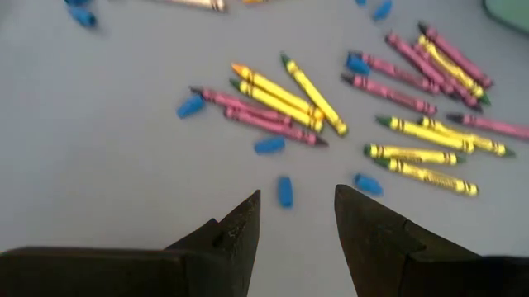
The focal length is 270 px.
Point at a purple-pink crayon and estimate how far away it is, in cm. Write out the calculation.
Position in the image: (235, 115)
Endpoints: (225, 110), (327, 144)
Span in the image = √((327 − 225)² + (144 − 110)²) = 108 px
True span ≈ 9.2 cm
Distance = focal length × true span ÷ span in the image = 270 × 9.2 ÷ 108 = 23.0 cm
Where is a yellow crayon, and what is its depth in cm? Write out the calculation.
Position in the image: (246, 73)
Endpoints: (231, 65), (323, 117)
Span in the image = √((323 − 231)² + (117 − 65)²) = 106 px
True span ≈ 9.3 cm
Distance = focal length × true span ÷ span in the image = 270 × 9.3 ÷ 106 = 23.7 cm
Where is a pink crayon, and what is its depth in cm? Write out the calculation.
Position in the image: (359, 81)
Endpoints: (342, 74), (435, 112)
Span in the image = √((435 − 342)² + (112 − 74)²) = 100 px
True span ≈ 9.0 cm
Distance = focal length × true span ÷ span in the image = 270 × 9.0 ÷ 100 = 24.3 cm
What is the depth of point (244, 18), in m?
0.254
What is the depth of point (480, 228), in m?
0.226
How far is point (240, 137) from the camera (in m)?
0.226
